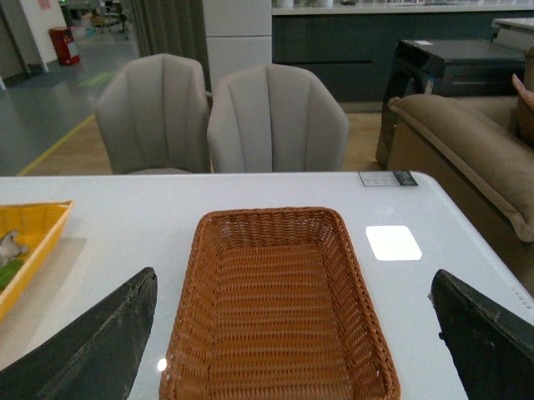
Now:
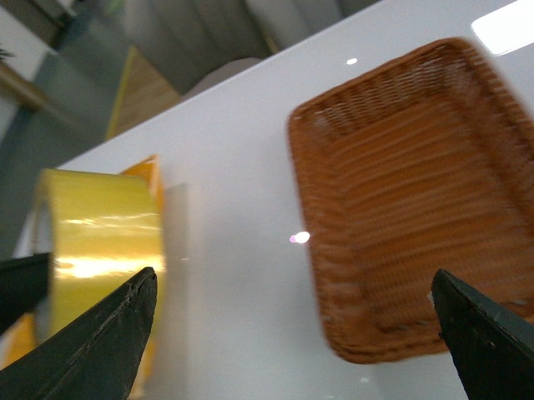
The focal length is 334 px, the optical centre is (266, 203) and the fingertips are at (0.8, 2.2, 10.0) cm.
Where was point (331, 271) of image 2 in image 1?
[188, 342]
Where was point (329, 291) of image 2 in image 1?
[179, 357]
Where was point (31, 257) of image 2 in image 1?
out of view
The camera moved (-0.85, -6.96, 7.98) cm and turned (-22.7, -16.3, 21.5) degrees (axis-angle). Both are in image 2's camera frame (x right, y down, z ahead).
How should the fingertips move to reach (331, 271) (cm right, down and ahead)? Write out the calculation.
Same point in image 1: (188, 342)
Lens distortion: small
With the camera's turn undone = (188, 342) rotated by (22.7, 16.3, -21.5) degrees = (313, 204)
Disparity in y = 204 − 271 = -67 px
Pixels from centre = 204 − 203 = 1 px
Depth = (focal length × move down − pixels from centre × move ahead) / disparity = (334 × (-6.96) − 1 × 7.98) / (-67) = (-2324.64 − 7.98) / (-67) = -2332.62 / (-67) = 34.8 cm
Right of the camera = (x − centre x) × depth / focal length = (331 − 266) × 34.8 / 334 = 6.8 cm
Down from the camera = (y − centre y) × depth / focal length = (271 − 203) × 34.8 / 334 = 7.1 cm
From the fingertips = (right, down, depth) − fingertips = (6.8, 7.1, 34.8) − (0.8, 2.2, 10.0) = (6.0, 4.9, 24.8) cm
Between the fingers? no
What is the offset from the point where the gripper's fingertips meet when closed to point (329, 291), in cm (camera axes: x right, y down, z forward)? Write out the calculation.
Same point in image 1: (179, 357)
Lens distortion: small
With the camera's turn undone = (179, 357) rotated by (22.7, 16.3, -21.5) degrees = (311, 218)
Disparity in y = 218 − 291 = -73 px
Pixels from centre = 218 − 203 = 15 px
Depth = (focal length × move down − pixels from centre × move ahead) / disparity = (334 × (-6.96) − 15 × 7.98) / (-73) = (-2324.64 − 119.7) / (-73) = -2444.34 / (-73) = 33.5 cm
Right of the camera = (x − centre x) × depth / focal length = (329 − 266) × 33.5 / 334 = 6.3 cm
Down from the camera = (y − centre y) × depth / focal length = (291 − 203) × 33.5 / 334 = 8.8 cm
From the fingertips = (right, down, depth) − fingertips = (6.3, 8.8, 33.5) − (0.8, 2.2, 10.0) = (5.5, 6.6, 23.5) cm
Between the fingers? no
